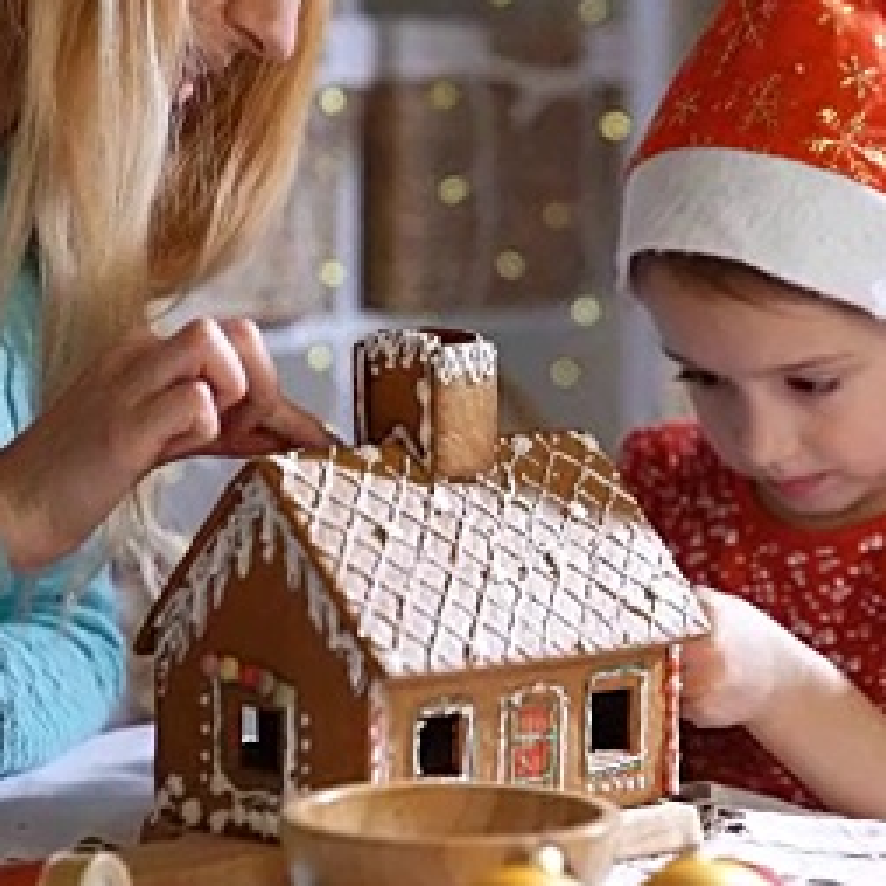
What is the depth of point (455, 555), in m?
1.366
